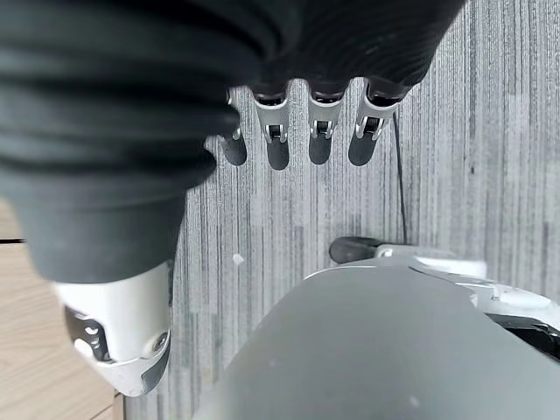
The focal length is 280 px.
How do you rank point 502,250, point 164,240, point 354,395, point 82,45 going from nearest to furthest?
point 82,45 → point 164,240 → point 354,395 → point 502,250

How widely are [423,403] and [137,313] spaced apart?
0.100 meters

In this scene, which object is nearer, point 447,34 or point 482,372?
point 482,372

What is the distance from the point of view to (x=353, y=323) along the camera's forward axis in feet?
0.418

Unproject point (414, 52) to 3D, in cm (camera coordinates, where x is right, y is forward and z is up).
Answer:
(4.1, 7.8, 4.8)

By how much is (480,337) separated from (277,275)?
1.793ft

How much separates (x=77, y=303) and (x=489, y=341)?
0.164 m

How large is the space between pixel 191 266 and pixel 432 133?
64.1 cm

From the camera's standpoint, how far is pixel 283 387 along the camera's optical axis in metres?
0.102

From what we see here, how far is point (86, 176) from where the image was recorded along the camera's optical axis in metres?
0.050

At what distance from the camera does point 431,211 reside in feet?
1.918

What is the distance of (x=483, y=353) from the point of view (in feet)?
0.391

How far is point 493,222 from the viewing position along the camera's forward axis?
560 mm

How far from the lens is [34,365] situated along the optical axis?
1.602 ft

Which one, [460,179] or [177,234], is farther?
[460,179]

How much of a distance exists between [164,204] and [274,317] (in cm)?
6.6

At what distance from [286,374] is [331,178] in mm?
563

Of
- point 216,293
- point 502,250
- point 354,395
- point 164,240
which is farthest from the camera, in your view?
point 216,293

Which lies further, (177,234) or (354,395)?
(354,395)

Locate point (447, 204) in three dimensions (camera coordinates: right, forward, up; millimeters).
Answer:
(374, 578, 38)

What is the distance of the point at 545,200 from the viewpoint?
538mm

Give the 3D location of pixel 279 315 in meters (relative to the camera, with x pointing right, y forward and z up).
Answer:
(0.004, 0.106, -0.036)

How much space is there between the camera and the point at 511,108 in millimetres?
547
